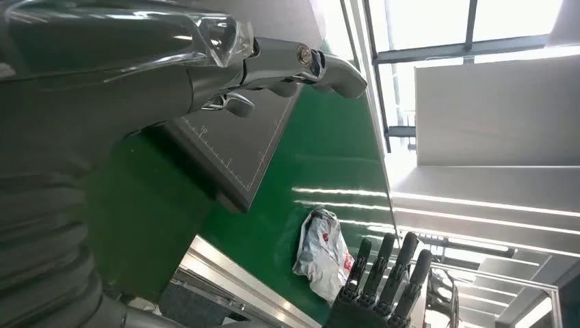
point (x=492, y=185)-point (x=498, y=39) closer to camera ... Point (x=498, y=39).
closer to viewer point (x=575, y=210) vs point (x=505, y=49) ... Point (x=505, y=49).
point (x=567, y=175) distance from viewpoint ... 3.74 m.
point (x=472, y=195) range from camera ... 4.23 m.
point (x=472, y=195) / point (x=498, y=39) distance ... 2.18 m.
